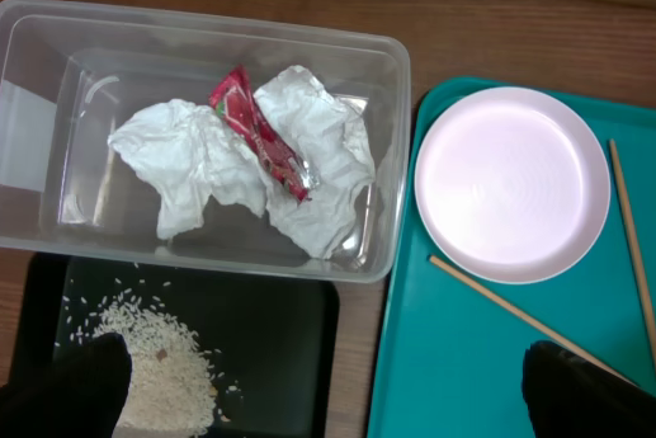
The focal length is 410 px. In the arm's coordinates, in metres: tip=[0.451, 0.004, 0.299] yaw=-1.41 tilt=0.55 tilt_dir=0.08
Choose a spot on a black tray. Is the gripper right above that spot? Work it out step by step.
Black tray: pixel (264, 318)
Where the gripper would land: (313, 282)
Offset right in the picture ~ -0.045 m
Offset up in the picture ~ -0.039 m
Picture right, in the arm's axes = (cos(yaw), sin(yaw)) = (cos(-1.41), sin(-1.41)) = (0.160, -0.987)
Picture up, in the arm's axes = (-sin(yaw), cos(yaw)) = (0.987, 0.160)
Move = offset right * picture right + offset up * picture up = -0.045 * (0.160, -0.987) + (-0.039) * (0.987, 0.160) = (-0.046, 0.038) m
Goal = tip + move = (0.451, 0.004) + (-0.046, 0.038) = (0.405, 0.042) m
Distance to move = sqrt((-0.046)**2 + 0.038**2) = 0.060 m
Lined up (within 0.02 m)? 0.060 >= 0.02, so no
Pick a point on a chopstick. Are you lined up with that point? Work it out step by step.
Chopstick: pixel (641, 281)
Where the gripper would land: (313, 282)
Offset right in the picture ~ 0.324 m
Offset up in the picture ~ -0.003 m
Picture right, in the arm's axes = (cos(yaw), sin(yaw)) = (cos(-1.41), sin(-1.41)) = (0.160, -0.987)
Picture up, in the arm's axes = (-sin(yaw), cos(yaw)) = (0.987, 0.160)
Move = offset right * picture right + offset up * picture up = 0.324 * (0.160, -0.987) + (-0.003) * (0.987, 0.160) = (0.049, -0.320) m
Goal = tip + move = (0.451, 0.004) + (0.049, -0.320) = (0.500, -0.316) m
Distance to move = sqrt(0.049**2 + (-0.320)**2) = 0.324 m
Lined up (within 0.02 m)? 0.324 >= 0.02, so no
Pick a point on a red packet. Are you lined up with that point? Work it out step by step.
Red packet: pixel (232, 102)
Where the gripper would land: (313, 282)
Offset right in the picture ~ -0.072 m
Offset up in the picture ~ 0.154 m
Picture right, in the arm's axes = (cos(yaw), sin(yaw)) = (cos(-1.41), sin(-1.41)) = (0.160, -0.987)
Picture up, in the arm's axes = (-sin(yaw), cos(yaw)) = (0.987, 0.160)
Move = offset right * picture right + offset up * picture up = -0.072 * (0.160, -0.987) + 0.154 * (0.987, 0.160) = (0.140, 0.096) m
Goal = tip + move = (0.451, 0.004) + (0.140, 0.096) = (0.591, 0.100) m
Distance to move = sqrt(0.140**2 + 0.096**2) = 0.170 m
Lined up (within 0.02 m)? 0.170 >= 0.02, so no
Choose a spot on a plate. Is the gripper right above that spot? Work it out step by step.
Plate: pixel (511, 170)
Where the gripper would land: (313, 282)
Offset right in the picture ~ 0.197 m
Offset up in the picture ~ 0.105 m
Picture right, in the arm's axes = (cos(yaw), sin(yaw)) = (cos(-1.41), sin(-1.41)) = (0.160, -0.987)
Picture up, in the arm's axes = (-sin(yaw), cos(yaw)) = (0.987, 0.160)
Move = offset right * picture right + offset up * picture up = 0.197 * (0.160, -0.987) + 0.105 * (0.987, 0.160) = (0.135, -0.178) m
Goal = tip + move = (0.451, 0.004) + (0.135, -0.178) = (0.586, -0.174) m
Distance to move = sqrt(0.135**2 + (-0.178)**2) = 0.223 m
Lined up (within 0.02 m)? 0.223 >= 0.02, so no
